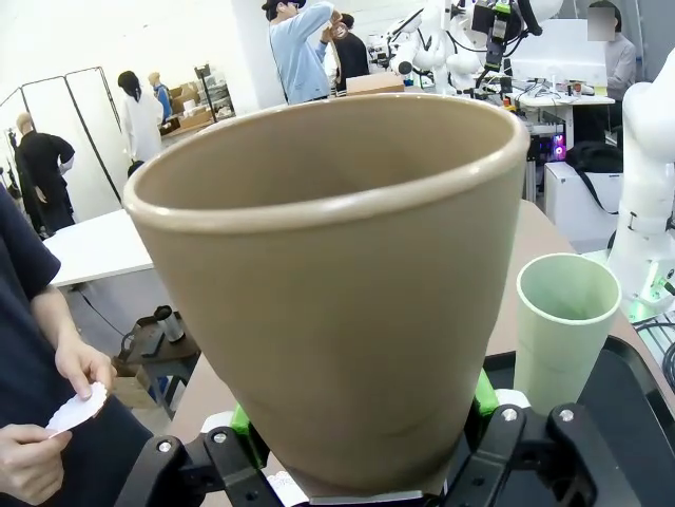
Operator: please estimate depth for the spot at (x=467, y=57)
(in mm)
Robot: 1683 mm
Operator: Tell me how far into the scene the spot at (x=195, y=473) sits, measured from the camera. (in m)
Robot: 0.086 m
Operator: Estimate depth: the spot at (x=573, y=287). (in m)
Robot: 0.284 m
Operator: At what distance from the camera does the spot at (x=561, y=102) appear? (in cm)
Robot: 170.2 cm
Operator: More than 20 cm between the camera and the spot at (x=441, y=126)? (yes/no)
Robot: no
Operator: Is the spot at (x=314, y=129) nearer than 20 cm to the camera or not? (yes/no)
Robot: yes
